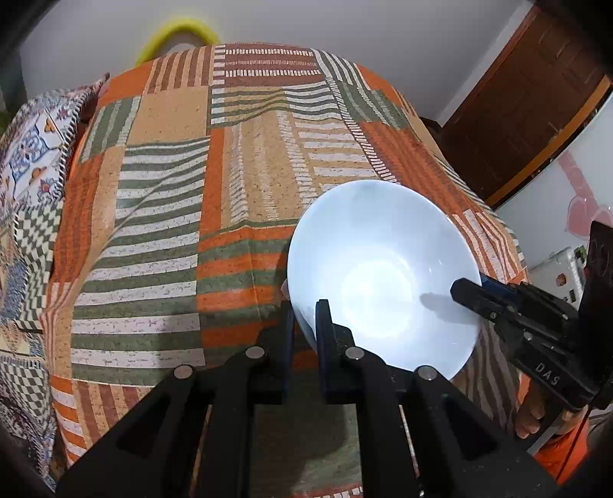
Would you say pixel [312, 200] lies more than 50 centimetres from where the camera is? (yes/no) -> no
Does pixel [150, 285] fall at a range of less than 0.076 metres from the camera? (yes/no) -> no
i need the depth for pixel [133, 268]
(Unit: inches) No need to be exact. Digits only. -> 6
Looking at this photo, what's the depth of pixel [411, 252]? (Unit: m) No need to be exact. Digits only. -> 0.18
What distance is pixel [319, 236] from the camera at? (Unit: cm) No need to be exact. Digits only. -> 15
